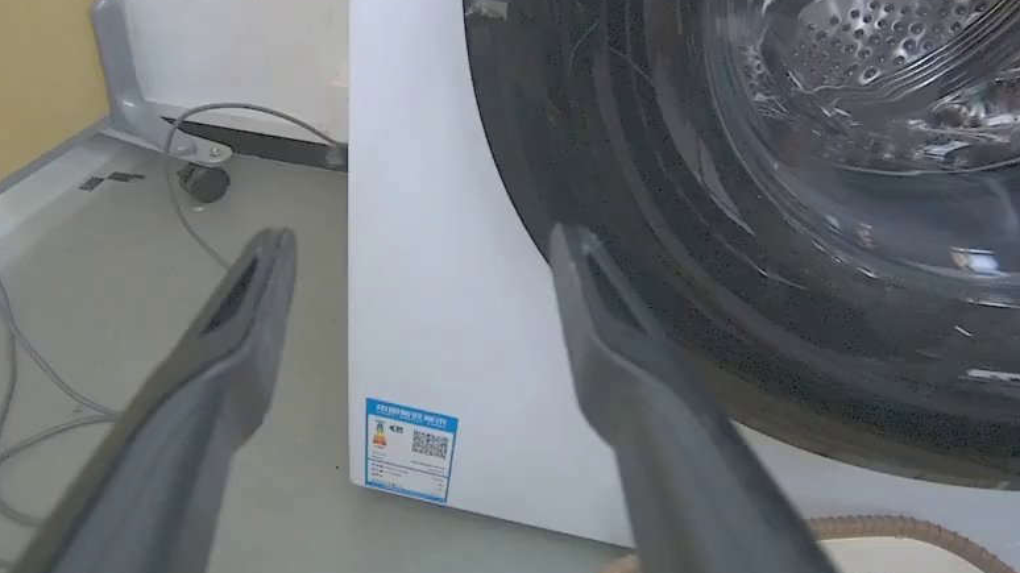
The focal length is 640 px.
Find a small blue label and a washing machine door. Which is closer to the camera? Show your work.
Small blue label: at (410, 448), depth ~ 47.7 cm
Washing machine door: at (601, 144), depth ~ 28.6 cm
Comparison: 28.6 < 47.7
Closer: washing machine door
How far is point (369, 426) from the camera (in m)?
0.474
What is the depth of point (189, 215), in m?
0.874
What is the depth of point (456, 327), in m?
0.400
